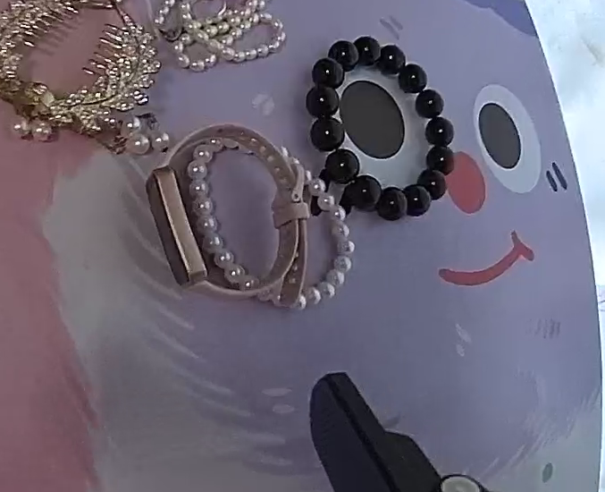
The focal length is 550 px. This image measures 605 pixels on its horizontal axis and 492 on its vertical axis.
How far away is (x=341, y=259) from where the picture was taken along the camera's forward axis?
243mm

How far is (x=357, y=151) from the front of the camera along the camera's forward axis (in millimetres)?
262

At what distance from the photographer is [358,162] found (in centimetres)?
24.5

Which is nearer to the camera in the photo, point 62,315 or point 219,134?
point 62,315

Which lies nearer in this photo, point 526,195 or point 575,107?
point 526,195

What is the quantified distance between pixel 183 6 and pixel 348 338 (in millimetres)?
165

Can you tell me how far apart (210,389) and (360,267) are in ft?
0.291

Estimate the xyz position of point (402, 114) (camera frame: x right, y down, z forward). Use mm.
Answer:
(55, -68, 282)

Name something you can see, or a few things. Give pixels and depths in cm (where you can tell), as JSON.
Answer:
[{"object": "table", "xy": [68, 469], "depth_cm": 17.7}, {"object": "pink watch", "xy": [229, 218], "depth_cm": 22.3}, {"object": "pearl bracelet", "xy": [327, 236]}, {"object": "black bead bracelet", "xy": [376, 129]}, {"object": "gold hair comb", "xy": [68, 66], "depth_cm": 19.8}, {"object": "pearl strands", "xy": [220, 12]}]

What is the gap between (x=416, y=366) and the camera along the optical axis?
26.2cm

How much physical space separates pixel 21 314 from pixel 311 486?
5.63 inches

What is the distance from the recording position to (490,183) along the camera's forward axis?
0.309 m

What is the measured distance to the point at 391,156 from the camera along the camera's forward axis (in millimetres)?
273

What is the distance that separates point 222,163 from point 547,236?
22.4 centimetres

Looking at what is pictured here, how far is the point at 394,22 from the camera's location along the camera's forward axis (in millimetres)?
293

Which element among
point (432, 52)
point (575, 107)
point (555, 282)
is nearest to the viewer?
point (432, 52)

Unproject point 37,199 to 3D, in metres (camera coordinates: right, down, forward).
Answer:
(-0.097, -0.017, 0.185)

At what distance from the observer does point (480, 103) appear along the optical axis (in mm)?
318
